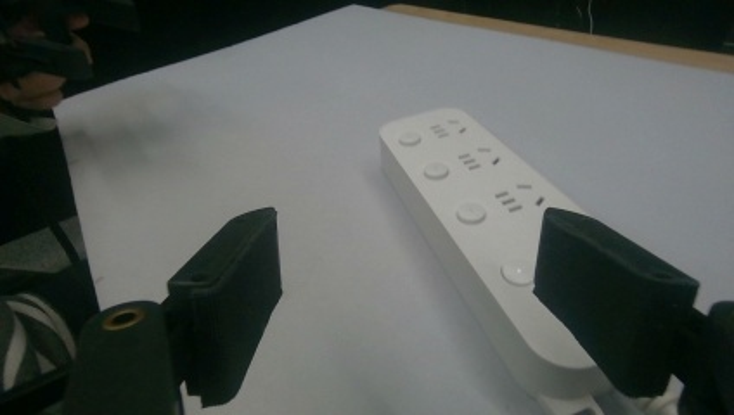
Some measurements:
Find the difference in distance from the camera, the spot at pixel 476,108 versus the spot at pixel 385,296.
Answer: 14.5 centimetres.
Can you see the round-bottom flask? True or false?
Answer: False.
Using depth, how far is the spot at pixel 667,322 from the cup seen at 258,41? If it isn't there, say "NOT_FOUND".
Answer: NOT_FOUND
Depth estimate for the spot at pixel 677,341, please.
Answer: 6.5 centimetres.
